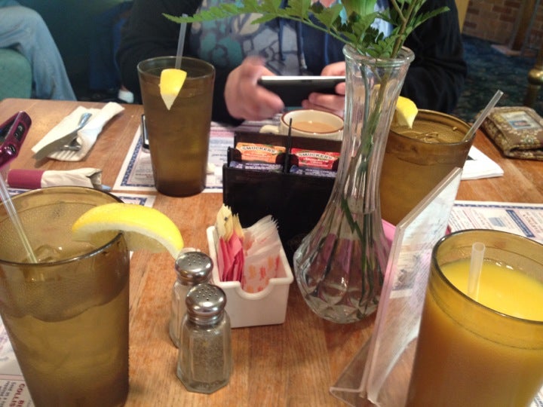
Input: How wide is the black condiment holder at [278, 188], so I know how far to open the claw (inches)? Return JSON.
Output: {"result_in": 3.8}
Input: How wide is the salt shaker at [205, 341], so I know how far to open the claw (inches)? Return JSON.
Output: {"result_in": 1.5}
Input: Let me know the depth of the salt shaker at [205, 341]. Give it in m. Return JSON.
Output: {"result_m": 0.579}
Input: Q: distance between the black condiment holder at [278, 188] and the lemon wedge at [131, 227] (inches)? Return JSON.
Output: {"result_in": 7.8}
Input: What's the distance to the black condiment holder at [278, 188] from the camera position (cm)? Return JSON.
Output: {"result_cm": 68.2}
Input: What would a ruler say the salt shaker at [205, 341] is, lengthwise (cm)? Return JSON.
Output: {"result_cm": 8.2}
